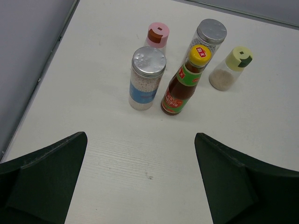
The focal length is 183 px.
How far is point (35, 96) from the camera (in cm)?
40.7
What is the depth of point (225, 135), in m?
0.424
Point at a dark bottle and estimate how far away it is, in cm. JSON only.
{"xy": [183, 86], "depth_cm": 31.7}
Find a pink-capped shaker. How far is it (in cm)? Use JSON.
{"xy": [157, 36], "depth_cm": 37.8}
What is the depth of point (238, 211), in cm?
7.9
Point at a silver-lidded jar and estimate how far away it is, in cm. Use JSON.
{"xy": [146, 79], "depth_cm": 30.5}
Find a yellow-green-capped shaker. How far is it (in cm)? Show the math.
Location: (229, 69)
Endpoints: (222, 60), (239, 75)
Size in pixels = √((239 − 222)² + (75 − 60)²) = 23 px
True size ≈ 5.1 cm
Depth = focal length × true size ÷ size in pixels = 183 × 5.1 ÷ 23 = 40.6 cm
